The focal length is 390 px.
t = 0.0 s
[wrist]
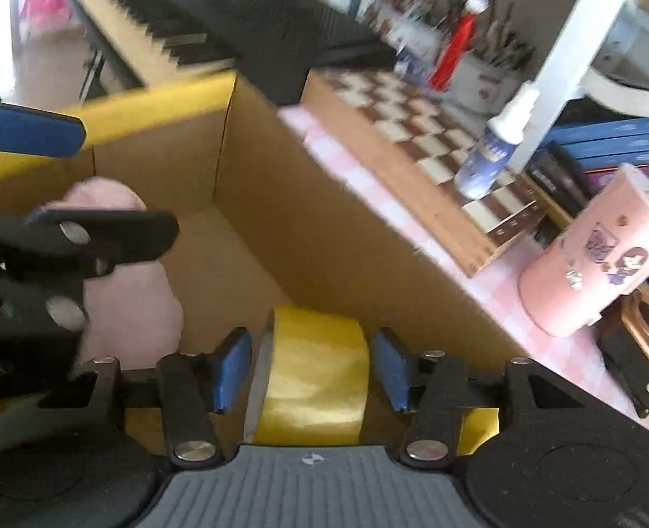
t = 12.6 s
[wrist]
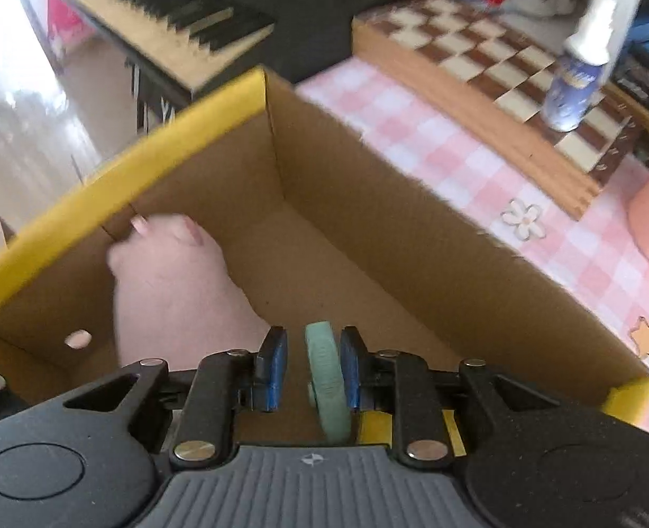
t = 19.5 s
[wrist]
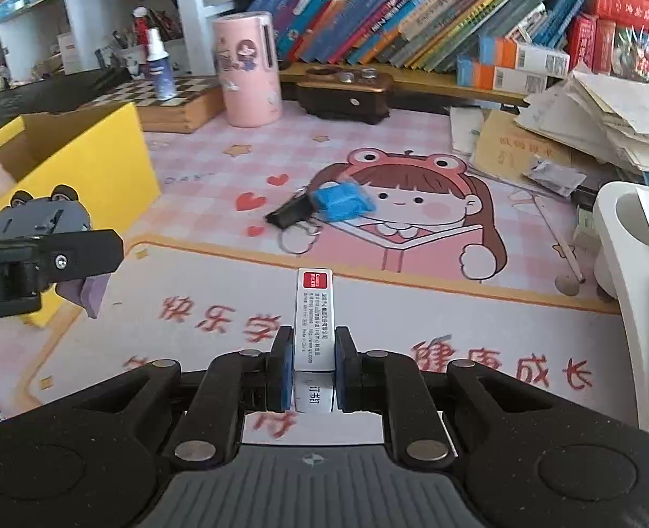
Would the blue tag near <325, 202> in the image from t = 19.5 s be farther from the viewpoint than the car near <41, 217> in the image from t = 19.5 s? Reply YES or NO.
YES
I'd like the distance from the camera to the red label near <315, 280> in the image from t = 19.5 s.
about 14.3 centimeters
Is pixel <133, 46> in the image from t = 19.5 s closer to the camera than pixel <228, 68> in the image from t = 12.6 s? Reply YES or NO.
NO
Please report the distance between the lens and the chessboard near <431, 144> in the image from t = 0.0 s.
about 38.5 centimeters
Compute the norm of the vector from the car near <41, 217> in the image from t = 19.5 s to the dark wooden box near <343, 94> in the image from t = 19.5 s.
about 45.7 centimeters
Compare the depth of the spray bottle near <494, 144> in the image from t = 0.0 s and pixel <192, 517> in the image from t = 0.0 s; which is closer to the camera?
pixel <192, 517> in the image from t = 0.0 s
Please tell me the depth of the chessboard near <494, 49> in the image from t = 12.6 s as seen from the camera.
about 31.5 centimeters
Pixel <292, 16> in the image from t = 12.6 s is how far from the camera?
about 37.7 centimeters
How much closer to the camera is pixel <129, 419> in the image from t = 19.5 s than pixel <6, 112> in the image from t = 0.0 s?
4.1 centimeters
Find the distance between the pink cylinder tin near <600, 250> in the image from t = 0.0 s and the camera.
about 26.9 centimeters
